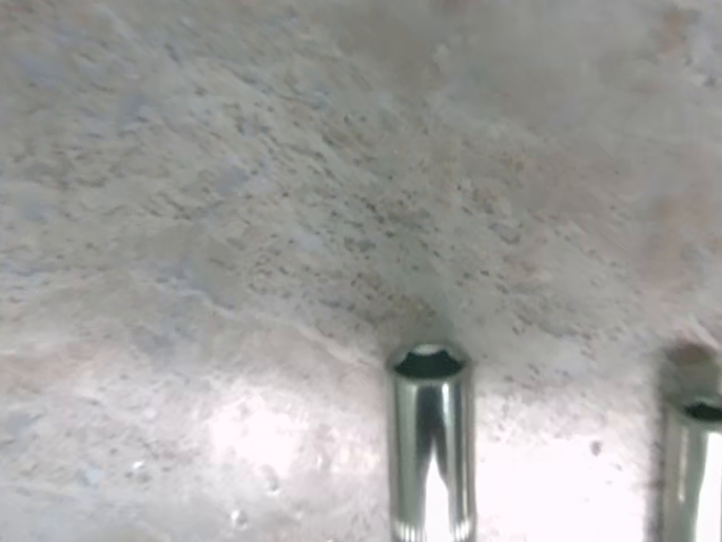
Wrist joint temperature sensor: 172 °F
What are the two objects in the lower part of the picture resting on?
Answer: A speckled, stone-look surface
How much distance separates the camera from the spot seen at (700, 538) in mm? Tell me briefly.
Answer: Maybe 113mm.
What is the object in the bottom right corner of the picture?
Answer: It is a metal socket, partly cut off by the edge of the picture.
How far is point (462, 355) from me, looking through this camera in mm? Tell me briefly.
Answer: 119mm, roughly.
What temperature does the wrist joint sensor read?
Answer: 172 °F
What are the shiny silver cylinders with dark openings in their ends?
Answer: They are metal sockets for a socket wrench.
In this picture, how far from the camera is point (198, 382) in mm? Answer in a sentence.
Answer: I'd say 128mm.
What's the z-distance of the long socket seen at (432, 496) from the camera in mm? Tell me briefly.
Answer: Roughly 124mm from the viewpoint.
